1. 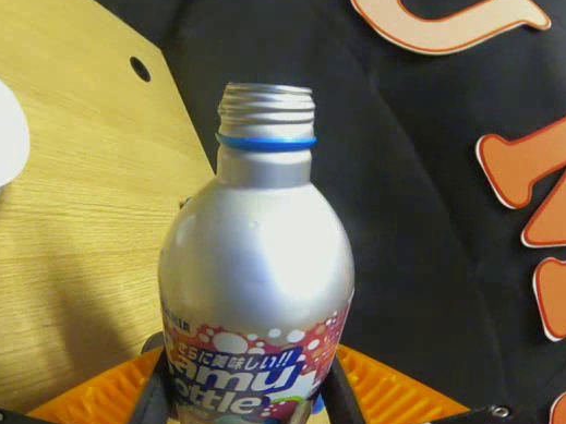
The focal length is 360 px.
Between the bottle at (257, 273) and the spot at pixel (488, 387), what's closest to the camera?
the bottle at (257, 273)
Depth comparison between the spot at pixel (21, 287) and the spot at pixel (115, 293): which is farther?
the spot at pixel (115, 293)
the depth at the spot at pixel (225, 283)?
0.087 m
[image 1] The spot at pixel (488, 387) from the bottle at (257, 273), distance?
0.496 m
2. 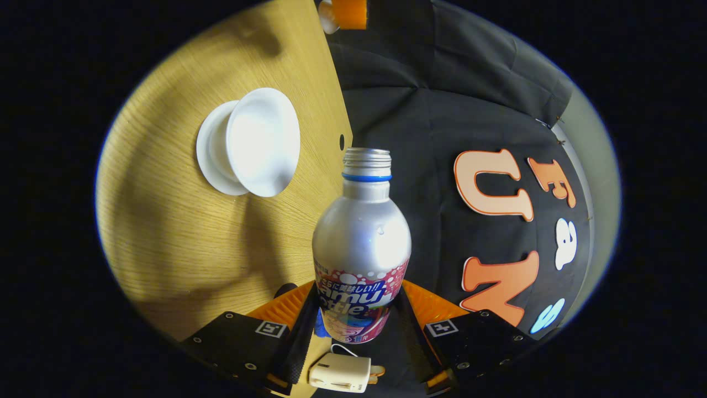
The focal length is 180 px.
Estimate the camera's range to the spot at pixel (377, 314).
0.104 m
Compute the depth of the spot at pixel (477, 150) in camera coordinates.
0.484 m
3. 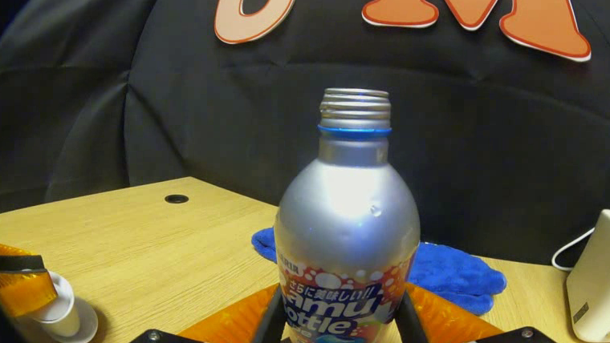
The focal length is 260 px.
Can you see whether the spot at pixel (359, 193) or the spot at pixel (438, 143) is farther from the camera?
the spot at pixel (438, 143)
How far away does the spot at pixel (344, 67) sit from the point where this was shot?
0.376 m
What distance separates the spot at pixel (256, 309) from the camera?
0.111 m
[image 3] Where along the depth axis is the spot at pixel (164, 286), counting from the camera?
0.212 m
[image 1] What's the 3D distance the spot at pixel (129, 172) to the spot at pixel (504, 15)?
0.600 m
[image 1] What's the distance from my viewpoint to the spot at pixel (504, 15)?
0.381 m
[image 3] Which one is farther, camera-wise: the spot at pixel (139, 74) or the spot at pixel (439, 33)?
the spot at pixel (139, 74)
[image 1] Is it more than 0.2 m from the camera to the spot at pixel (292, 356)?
no
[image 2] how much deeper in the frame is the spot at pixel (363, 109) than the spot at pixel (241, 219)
0.447 m
